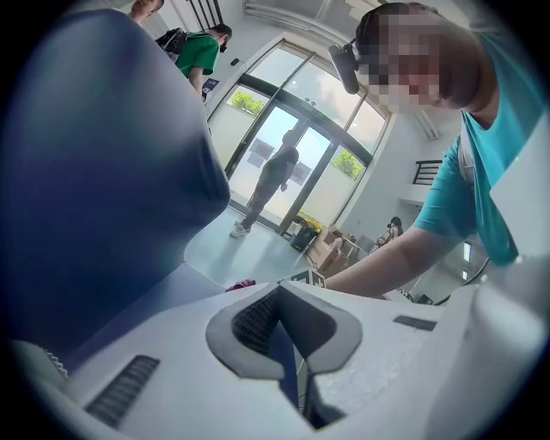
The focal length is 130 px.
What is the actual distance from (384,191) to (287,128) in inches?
102.26

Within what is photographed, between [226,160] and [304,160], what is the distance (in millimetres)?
1625

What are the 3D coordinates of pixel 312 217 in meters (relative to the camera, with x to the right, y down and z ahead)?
(0.804, 0.010, 2.839)

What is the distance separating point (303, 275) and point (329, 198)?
9.172 ft

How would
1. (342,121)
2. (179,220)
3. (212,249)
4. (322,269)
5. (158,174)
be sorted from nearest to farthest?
(158,174)
(179,220)
(212,249)
(322,269)
(342,121)

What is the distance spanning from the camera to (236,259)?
1.33 metres

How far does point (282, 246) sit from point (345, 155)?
245.0 cm

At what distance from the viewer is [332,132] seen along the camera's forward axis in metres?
2.41

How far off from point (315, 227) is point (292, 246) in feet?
1.97

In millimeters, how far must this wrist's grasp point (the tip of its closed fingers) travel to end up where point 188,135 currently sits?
261

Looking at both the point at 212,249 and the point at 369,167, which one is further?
the point at 369,167

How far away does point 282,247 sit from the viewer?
2.25 metres

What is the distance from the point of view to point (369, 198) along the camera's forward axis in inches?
98.05

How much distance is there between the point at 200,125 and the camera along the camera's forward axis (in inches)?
7.86

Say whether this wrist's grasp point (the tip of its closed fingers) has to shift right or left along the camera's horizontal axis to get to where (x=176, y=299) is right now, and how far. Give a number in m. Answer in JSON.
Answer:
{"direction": "left", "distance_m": 0.234}

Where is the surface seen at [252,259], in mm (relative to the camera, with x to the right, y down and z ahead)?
(-288, 497, 1483)

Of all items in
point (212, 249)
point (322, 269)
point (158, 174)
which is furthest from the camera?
point (322, 269)

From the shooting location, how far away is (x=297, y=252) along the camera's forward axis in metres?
2.43

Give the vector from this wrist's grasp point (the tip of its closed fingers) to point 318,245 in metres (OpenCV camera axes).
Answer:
(0.764, 0.463, 2.182)

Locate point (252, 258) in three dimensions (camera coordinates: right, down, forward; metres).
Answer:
(-0.290, 0.489, 1.492)

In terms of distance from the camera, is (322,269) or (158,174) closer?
(158,174)

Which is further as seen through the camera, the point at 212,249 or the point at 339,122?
the point at 339,122

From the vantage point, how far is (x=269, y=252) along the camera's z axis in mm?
1862

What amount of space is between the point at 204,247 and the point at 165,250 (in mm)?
1096

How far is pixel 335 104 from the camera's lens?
2307 mm

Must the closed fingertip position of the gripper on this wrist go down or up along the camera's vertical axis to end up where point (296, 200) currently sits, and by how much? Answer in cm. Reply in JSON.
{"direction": "up", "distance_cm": 40.9}

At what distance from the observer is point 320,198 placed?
2756mm
